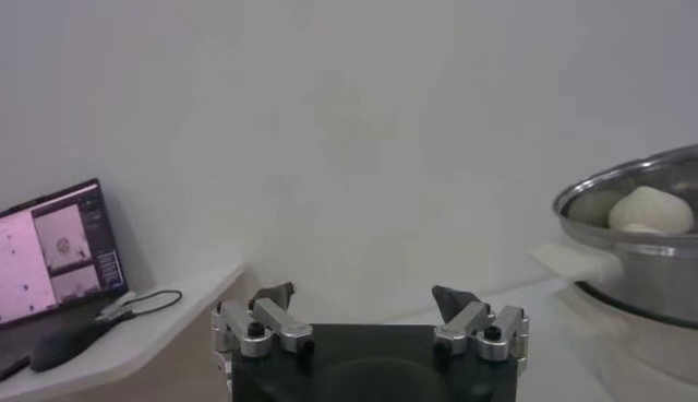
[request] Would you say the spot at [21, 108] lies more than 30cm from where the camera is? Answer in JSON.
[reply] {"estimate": true}
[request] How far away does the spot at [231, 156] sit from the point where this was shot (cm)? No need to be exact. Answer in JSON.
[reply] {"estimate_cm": 71}
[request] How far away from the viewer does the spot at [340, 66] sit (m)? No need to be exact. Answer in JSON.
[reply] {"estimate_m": 0.65}
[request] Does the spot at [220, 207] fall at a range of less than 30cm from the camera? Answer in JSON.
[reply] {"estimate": false}
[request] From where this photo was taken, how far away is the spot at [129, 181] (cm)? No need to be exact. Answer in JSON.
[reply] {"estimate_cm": 74}
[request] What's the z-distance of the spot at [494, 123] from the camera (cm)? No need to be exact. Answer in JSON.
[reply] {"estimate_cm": 64}
